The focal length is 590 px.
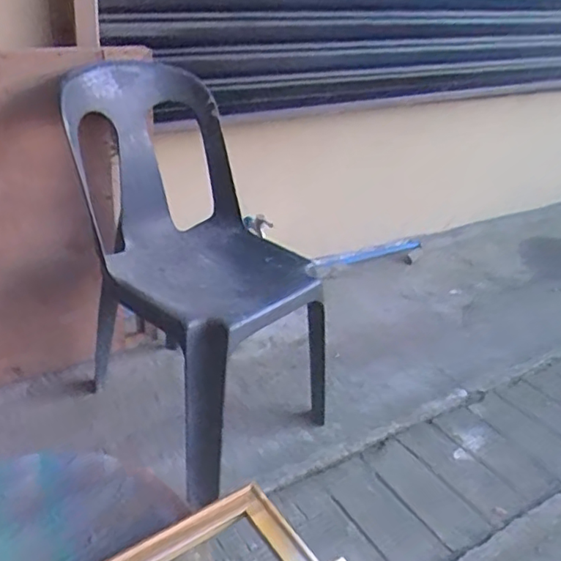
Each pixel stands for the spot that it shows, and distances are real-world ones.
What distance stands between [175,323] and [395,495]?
2.026 ft

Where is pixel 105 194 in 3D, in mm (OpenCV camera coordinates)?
(-402, -197, 1343)

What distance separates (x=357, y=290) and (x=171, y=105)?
0.937 metres

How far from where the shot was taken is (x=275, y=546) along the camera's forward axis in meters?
0.618

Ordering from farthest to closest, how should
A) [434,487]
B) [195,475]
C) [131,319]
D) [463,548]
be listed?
[131,319] > [434,487] > [463,548] > [195,475]

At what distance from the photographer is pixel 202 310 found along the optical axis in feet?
3.530

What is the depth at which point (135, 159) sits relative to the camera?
1.257 metres

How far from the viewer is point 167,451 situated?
1328 mm

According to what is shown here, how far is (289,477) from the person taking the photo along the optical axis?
1283mm

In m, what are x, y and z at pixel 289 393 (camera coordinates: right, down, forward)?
(0.023, 0.286, 1.478)

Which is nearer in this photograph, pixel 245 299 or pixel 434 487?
pixel 245 299

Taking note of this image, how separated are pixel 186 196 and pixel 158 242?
144mm

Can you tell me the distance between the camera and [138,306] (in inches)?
42.90

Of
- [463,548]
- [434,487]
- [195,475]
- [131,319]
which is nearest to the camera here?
[195,475]

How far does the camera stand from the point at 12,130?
3.959 ft

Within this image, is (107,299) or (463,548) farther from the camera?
(107,299)

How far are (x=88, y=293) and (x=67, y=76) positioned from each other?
0.483 metres

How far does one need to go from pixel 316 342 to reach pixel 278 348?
0.342 metres

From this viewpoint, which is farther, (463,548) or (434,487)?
(434,487)

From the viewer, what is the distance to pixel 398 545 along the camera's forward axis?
116.6 centimetres

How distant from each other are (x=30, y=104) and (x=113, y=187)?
23.0 cm

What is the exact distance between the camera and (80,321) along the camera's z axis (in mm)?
1370

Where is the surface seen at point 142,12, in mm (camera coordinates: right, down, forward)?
(-360, -699, 1530)
